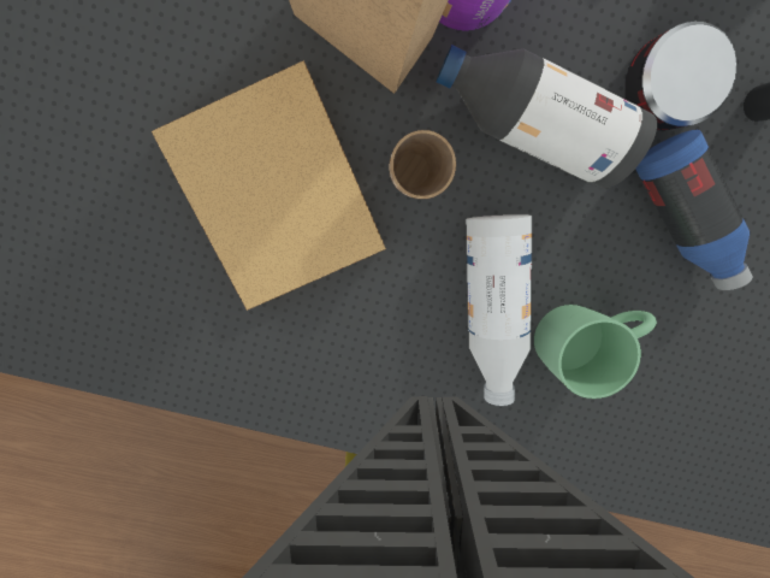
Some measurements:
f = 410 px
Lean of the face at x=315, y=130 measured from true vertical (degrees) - 90°
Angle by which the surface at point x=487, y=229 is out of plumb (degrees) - 54°
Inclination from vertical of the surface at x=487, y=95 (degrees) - 45°
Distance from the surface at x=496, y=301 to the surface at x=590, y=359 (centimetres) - 15.4 centimeters
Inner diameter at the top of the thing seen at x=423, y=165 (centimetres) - 4.8 centimeters
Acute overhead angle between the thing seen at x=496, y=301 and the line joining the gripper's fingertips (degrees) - 86°
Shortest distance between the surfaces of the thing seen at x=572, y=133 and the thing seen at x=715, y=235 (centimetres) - 2.4 centimeters
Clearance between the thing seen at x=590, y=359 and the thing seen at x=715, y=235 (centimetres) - 6.5 centimeters
